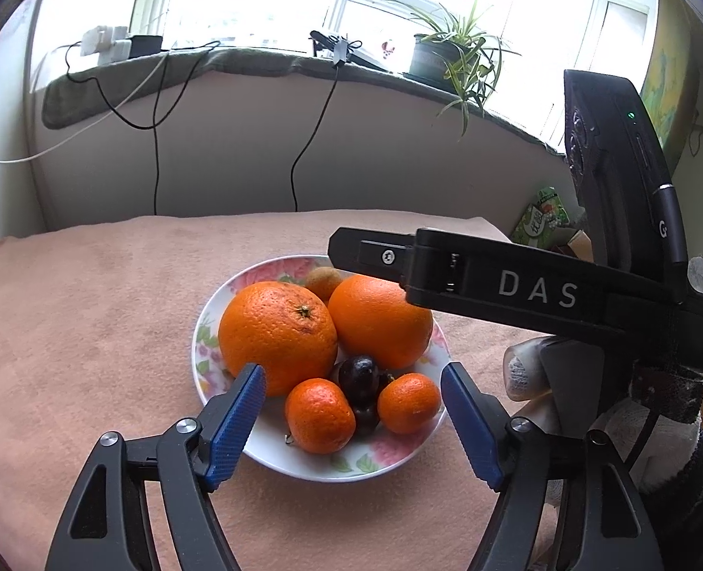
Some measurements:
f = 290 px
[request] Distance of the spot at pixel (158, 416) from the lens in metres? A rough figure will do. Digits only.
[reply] 0.15
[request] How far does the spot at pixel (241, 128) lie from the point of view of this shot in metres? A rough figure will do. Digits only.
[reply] 0.37
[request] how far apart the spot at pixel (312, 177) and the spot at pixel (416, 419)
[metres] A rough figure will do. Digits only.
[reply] 0.42
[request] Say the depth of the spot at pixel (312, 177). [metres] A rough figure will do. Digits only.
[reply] 0.47
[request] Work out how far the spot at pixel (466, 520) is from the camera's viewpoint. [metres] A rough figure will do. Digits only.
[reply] 0.14
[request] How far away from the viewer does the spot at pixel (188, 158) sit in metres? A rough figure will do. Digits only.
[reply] 0.36
